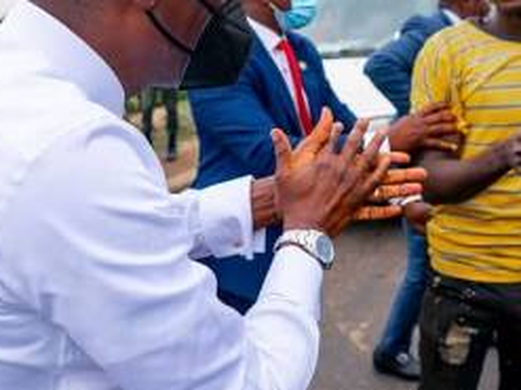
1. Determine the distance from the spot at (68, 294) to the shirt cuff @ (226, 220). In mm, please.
roughly 392 mm
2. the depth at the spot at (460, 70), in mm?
roughly 1276 mm
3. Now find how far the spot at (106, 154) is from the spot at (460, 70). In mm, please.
roughly 780 mm
